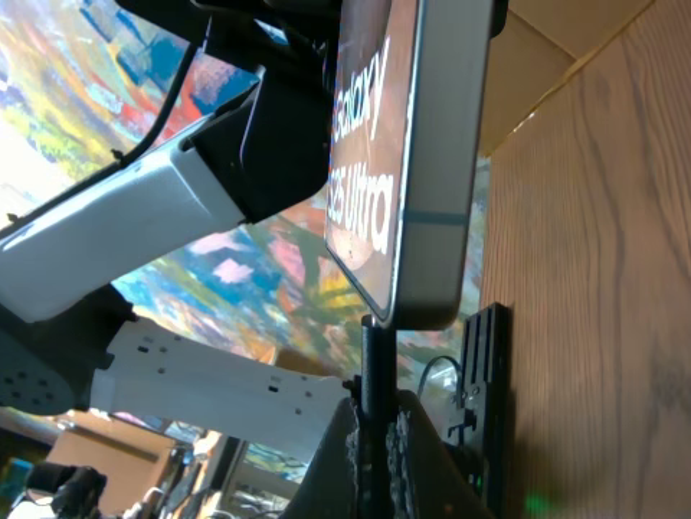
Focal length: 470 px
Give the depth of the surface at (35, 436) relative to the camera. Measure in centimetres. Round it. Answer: 385
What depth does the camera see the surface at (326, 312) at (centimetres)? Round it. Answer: 136
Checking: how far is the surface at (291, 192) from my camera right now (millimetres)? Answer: 240
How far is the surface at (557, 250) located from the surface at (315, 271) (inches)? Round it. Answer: 31
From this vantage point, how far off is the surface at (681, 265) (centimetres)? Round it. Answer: 36
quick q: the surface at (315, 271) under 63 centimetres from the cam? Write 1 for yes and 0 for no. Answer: 0
